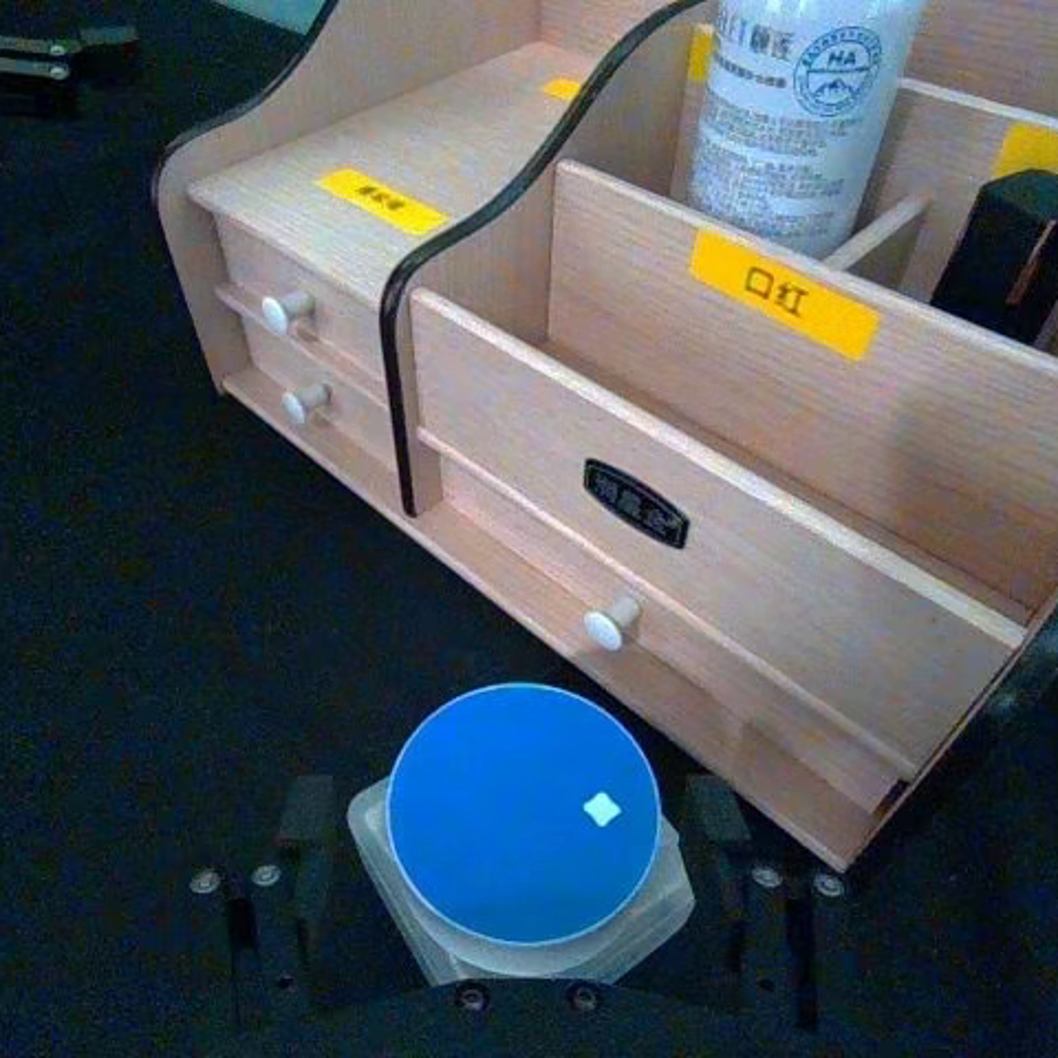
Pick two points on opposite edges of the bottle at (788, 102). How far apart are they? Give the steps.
Physical size: about 4.2 cm
Edges: (709, 77), (881, 132)
Size in the image = sqrt((881 - 709)^2 + (132 - 77)^2) = 181 px
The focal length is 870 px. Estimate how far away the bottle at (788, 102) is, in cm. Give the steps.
Depth = focal length * physical size / size in the image = 870 * 4.2 / 181 = 20.2 cm
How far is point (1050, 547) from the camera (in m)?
0.194
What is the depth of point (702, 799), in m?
0.159
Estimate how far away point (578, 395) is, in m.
0.198
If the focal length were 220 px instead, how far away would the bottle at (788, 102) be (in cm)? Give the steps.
Depth = focal length * physical size / size in the image = 220 * 4.2 / 181 = 5.1 cm
